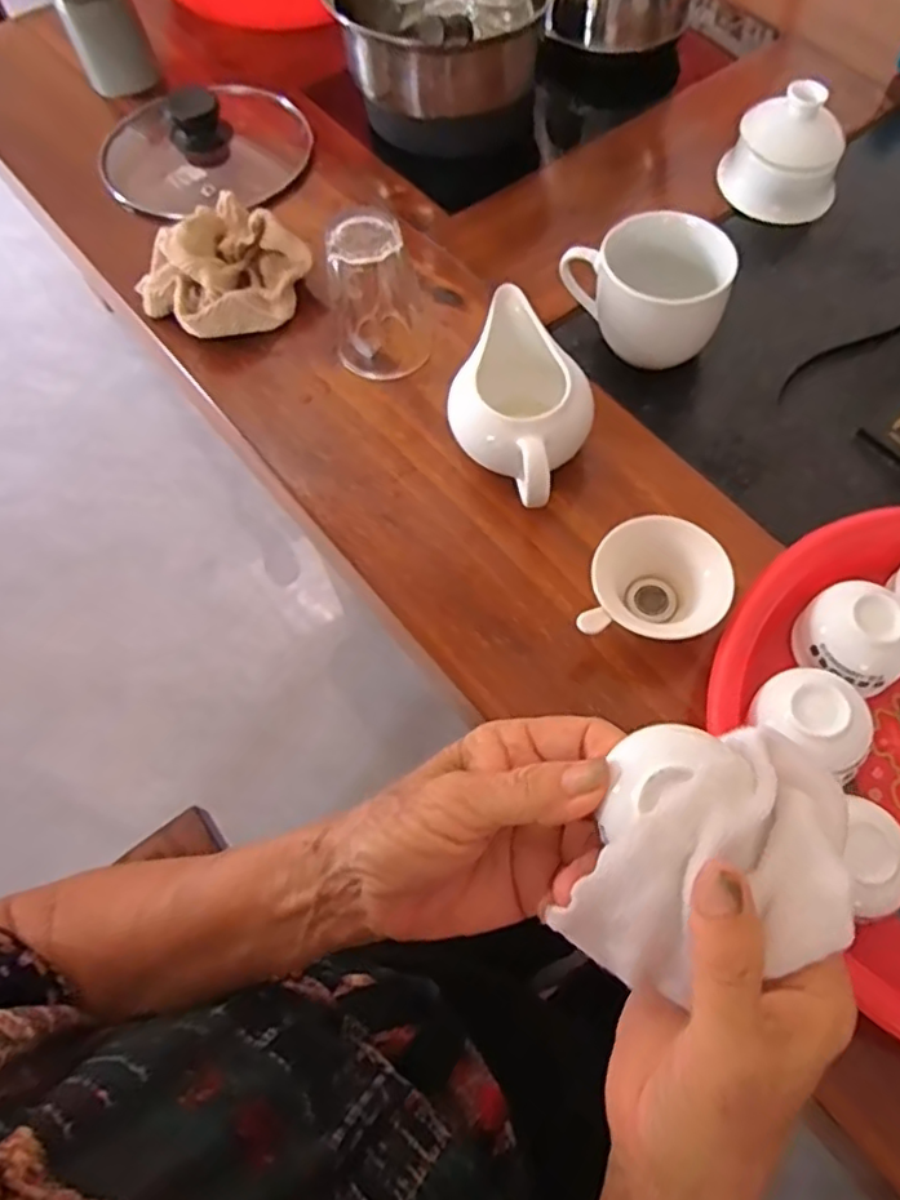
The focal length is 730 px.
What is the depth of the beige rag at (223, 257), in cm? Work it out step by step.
Edge pixels: (155, 240), (297, 303)
True size ≈ 10.0 cm
Apparent size = √((297 - 155)² + (303 - 240)²) = 155 px
Distance = focal length × true size / apparent size = 730 × 10.0 / 155 = 47.1 cm
